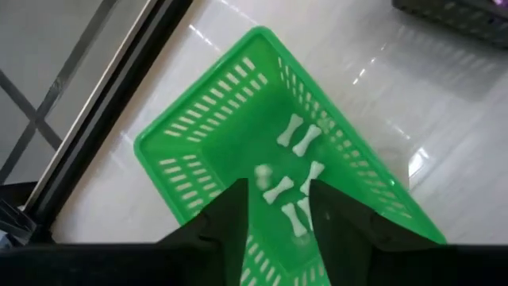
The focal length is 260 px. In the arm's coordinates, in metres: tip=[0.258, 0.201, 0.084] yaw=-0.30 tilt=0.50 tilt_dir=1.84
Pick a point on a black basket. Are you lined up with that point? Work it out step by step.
Black basket: pixel (475, 17)
Where the gripper would land: (302, 178)
Gap right in the image ≈ 0.096 m
Gap up in the image ≈ 0.087 m
Image right, in the arm's axes = (cos(yaw), sin(yaw)) = (cos(-0.30), sin(-0.30)) = (0.955, -0.296)
Image up, in the arm's axes = (-sin(yaw), cos(yaw)) = (0.296, 0.955)
Move = gap right × image right + gap up × image up = 0.096 × (0.955, -0.296) + 0.087 × (0.296, 0.955) = (0.117, 0.055) m
Target = tip + move = (0.258, 0.201) + (0.117, 0.055) = (0.375, 0.256) m
Distance to move = √(0.117² + 0.055²) = 0.129 m
Lined up (within 0.02 m)? 0.129 ≥ 0.02, so no
